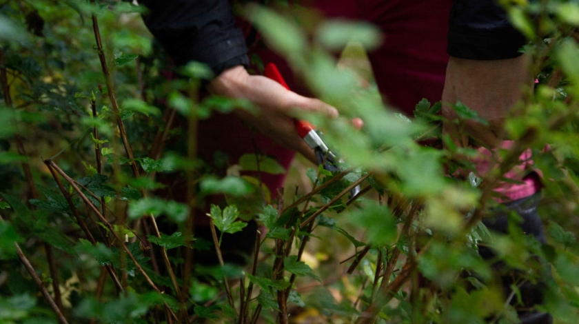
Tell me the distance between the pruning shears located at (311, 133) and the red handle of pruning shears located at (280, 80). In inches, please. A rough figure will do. 5 inches
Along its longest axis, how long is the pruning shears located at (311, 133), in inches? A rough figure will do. 8 inches
